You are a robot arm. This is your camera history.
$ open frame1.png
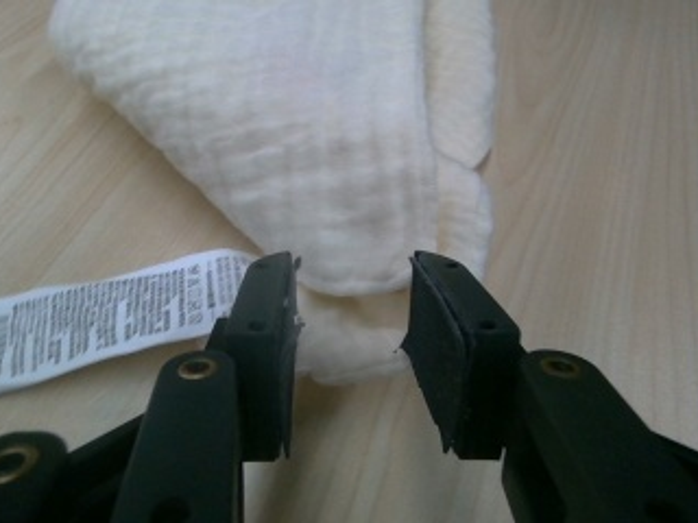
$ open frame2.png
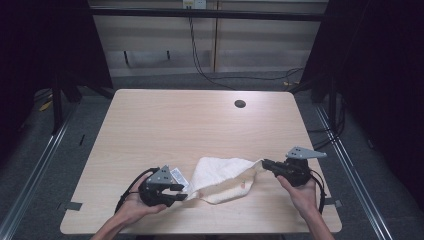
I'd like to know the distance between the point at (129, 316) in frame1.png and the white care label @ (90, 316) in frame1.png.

~1.1 cm

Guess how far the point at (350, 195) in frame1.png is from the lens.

~12.4 cm

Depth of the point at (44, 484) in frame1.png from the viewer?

~4.9 cm

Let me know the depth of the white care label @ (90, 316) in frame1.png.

~12.6 cm

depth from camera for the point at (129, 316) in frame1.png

~12.8 cm

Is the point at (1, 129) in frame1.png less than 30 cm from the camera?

Yes

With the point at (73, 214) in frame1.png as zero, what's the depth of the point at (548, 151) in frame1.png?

~4.4 cm

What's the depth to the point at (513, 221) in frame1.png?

~16.6 cm

